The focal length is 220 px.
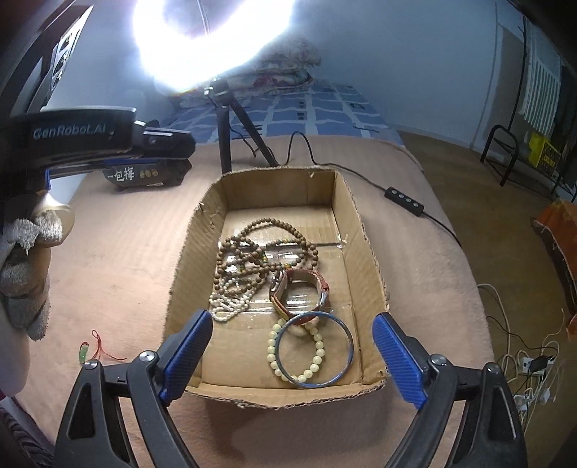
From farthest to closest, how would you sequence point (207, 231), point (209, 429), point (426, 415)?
point (207, 231)
point (209, 429)
point (426, 415)

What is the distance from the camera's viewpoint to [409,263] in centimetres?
25.2

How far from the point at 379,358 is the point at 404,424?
96 mm

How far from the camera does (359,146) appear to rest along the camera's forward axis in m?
0.453

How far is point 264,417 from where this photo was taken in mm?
158

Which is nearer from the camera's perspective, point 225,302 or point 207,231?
point 225,302

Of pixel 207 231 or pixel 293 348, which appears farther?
pixel 207 231

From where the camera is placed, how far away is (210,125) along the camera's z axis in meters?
0.630

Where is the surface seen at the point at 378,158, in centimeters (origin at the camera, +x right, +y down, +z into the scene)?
(18.7, -19.6, 41.9)

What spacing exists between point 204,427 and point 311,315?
15.4 cm

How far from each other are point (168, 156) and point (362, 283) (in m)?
0.191

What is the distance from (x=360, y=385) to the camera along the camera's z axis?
0.527 feet

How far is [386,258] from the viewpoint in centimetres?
25.9

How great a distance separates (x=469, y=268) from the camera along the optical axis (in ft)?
0.820

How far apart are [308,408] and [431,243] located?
0.860 ft

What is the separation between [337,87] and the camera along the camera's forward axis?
3.344ft

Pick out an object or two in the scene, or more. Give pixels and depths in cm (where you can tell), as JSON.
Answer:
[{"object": "brown bead necklace", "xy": [265, 248]}, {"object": "small red-string charm", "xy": [98, 352]}, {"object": "pale bead bracelet", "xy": [313, 355]}, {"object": "white bead strand", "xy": [229, 304]}, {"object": "leather-strap watch", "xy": [300, 292], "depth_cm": 23.2}, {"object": "cardboard box", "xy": [187, 245], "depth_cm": 20.8}]

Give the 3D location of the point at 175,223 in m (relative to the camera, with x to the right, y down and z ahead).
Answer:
(-0.184, -0.044, 0.319)
